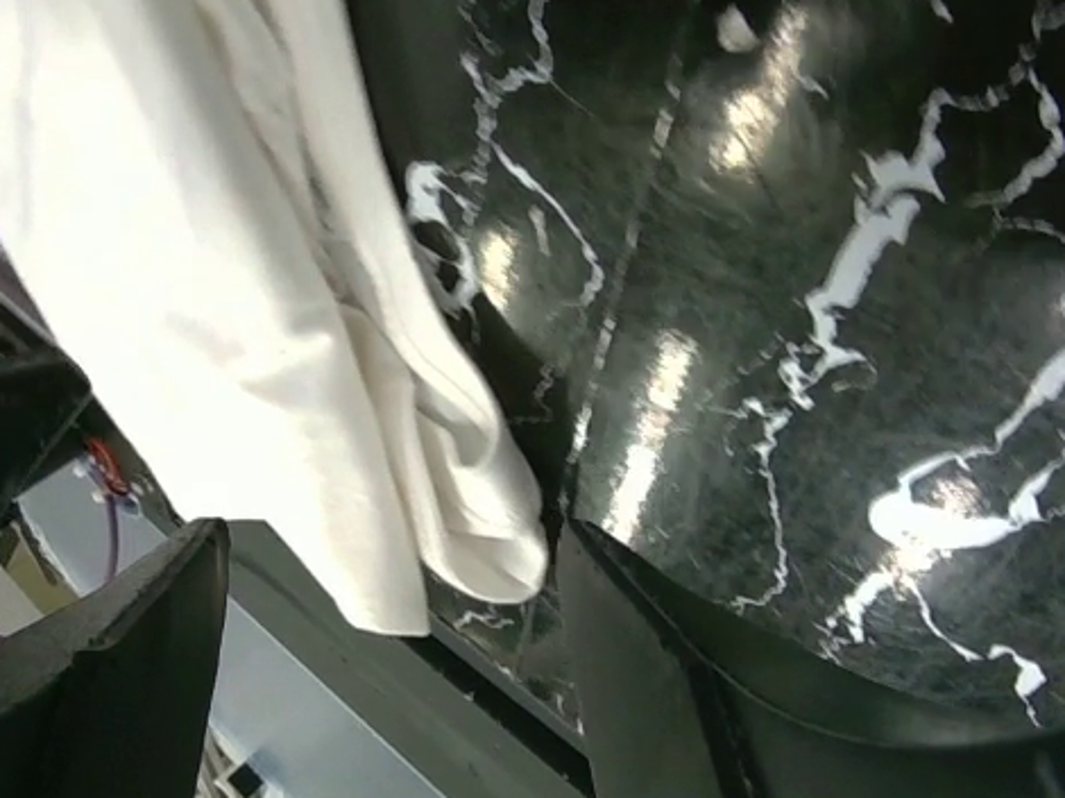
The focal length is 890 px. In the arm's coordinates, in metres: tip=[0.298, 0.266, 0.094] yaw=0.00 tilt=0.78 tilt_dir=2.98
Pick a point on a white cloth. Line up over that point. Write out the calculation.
White cloth: at (143, 87)
Spot straight below the gripper: (661, 317)
Offset right in the picture ≈ -0.129 m
Offset up in the picture ≈ 0.026 m
Picture right, in the arm's axes = (cos(yaw), sin(yaw)) = (cos(0.00), sin(0.00)) = (1.000, 0.000)
Picture up, in the arm's axes = (-sin(yaw), cos(yaw)) = (0.000, 1.000)
Move = offset right × picture right + offset up × picture up = -0.129 × (1.000, 0.000) + 0.026 × (0.000, 1.000) = (-0.129, 0.026) m
New position = tip + move = (0.298, 0.266) + (-0.129, 0.026) = (0.169, 0.292) m
Distance to move = √((-0.129)² + 0.026²) = 0.132 m
Lined up already (within 0.02 m)? 0.132 ≥ 0.02, so no
